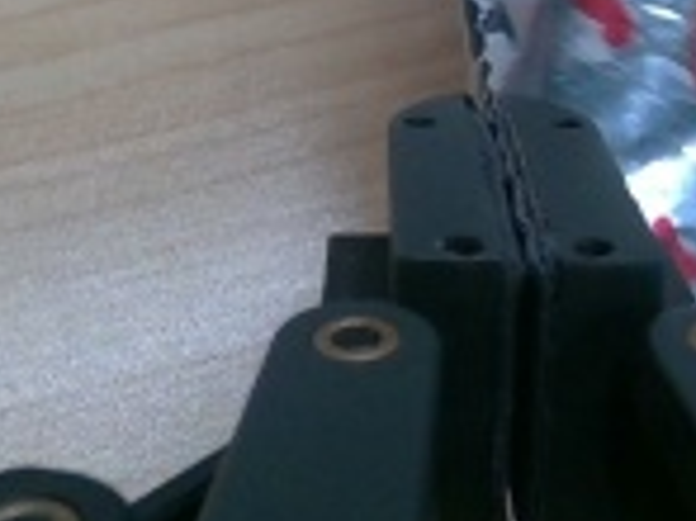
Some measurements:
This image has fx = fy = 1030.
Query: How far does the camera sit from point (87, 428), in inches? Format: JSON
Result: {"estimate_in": 4.3}
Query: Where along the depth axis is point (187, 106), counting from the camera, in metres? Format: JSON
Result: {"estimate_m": 0.125}
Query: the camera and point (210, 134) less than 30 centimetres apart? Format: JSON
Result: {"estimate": true}
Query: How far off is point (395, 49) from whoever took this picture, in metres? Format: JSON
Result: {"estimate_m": 0.135}
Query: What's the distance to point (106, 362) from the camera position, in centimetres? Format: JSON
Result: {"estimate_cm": 11.1}
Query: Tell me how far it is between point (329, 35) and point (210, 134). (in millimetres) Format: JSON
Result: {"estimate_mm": 22}
